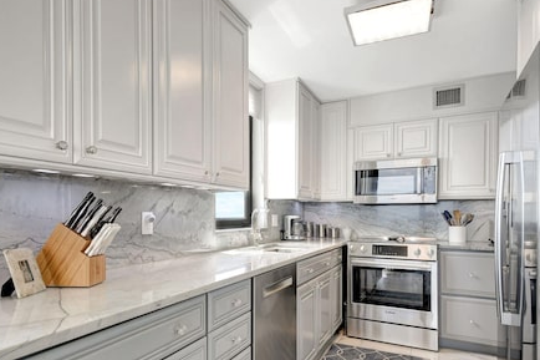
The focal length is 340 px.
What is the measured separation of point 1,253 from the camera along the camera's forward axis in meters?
1.17

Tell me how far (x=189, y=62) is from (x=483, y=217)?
133 inches

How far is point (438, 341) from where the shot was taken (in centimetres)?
316

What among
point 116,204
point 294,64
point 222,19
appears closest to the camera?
point 116,204

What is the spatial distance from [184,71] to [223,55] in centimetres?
45

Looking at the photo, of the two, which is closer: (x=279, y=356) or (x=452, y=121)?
(x=279, y=356)

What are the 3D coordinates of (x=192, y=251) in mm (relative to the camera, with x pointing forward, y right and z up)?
(2292, -545, -495)

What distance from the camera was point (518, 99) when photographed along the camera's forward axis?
1647mm

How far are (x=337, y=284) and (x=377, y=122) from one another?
1.83 m

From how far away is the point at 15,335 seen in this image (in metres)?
0.70

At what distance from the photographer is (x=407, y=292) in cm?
323

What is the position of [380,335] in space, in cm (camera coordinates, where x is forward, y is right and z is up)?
(325, 104, -149)

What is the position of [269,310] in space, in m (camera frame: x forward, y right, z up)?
(1.87, -0.01, -0.74)

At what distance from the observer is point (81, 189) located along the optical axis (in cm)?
151

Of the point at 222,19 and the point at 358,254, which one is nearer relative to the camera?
the point at 222,19

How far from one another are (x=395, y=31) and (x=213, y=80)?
1.31 m

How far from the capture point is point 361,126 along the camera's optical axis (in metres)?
4.01

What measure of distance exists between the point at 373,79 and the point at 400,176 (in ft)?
3.35

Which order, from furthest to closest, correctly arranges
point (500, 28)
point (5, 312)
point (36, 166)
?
point (500, 28), point (36, 166), point (5, 312)

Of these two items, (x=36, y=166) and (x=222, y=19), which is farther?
(x=222, y=19)

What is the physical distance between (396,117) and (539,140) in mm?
2616

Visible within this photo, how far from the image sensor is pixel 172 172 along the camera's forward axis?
167 centimetres

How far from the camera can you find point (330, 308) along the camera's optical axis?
9.92 feet
